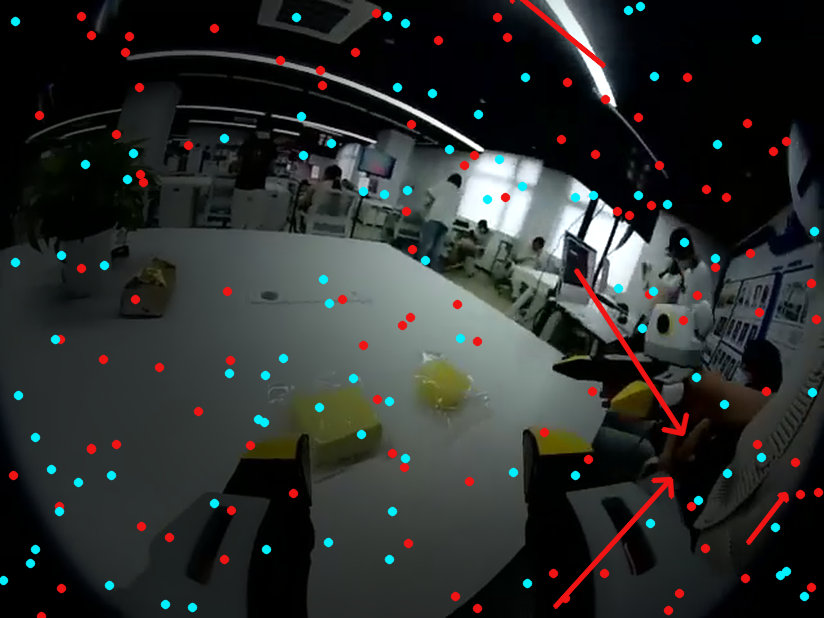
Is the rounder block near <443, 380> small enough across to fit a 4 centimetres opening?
No.
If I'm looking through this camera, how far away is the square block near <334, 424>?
25.2 centimetres.
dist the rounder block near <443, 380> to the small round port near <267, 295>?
40.1 centimetres.
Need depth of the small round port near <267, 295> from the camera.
51.6 centimetres.
